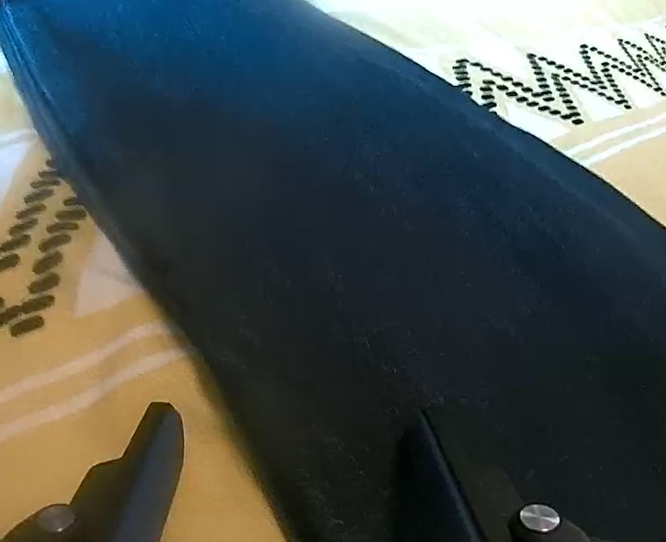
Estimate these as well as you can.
deeper of point (506, 237) and point (235, 32): Point (235, 32).
farthest of point (134, 276) and point (163, 413): Point (134, 276).
point (349, 80) ↔ point (439, 441) distance: 15.2 cm.
closer to camera (point (349, 80) vs point (439, 441)): Point (439, 441).
direct distance point (506, 237)–point (235, 32): 14.2 cm.
point (18, 340) camera distance: 12.4 cm.
